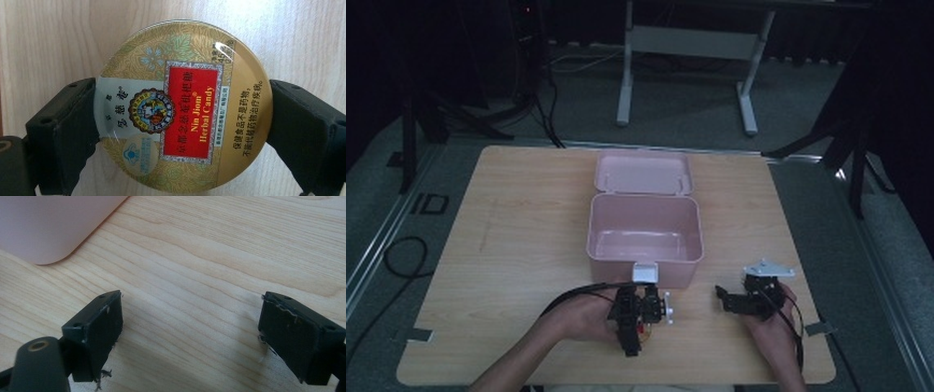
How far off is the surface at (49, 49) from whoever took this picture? about 11.6 centimetres
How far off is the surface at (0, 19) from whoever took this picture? about 10.9 centimetres
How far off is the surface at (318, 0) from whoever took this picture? about 11.4 centimetres
